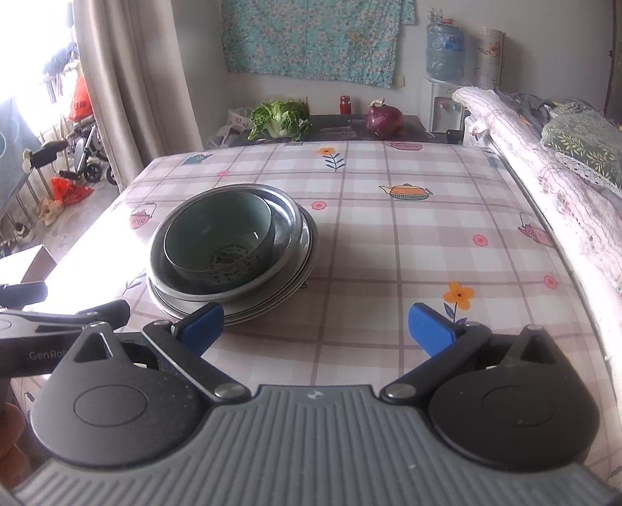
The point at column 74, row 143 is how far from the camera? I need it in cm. 141.6 centimetres
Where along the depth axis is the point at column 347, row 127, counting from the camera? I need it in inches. 30.6 inches
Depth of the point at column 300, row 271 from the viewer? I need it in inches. 10.4 inches
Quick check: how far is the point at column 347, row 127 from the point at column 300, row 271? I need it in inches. 24.5 inches
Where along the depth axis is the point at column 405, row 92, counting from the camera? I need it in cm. 184.7 centimetres
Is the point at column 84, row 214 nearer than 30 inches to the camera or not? Nope
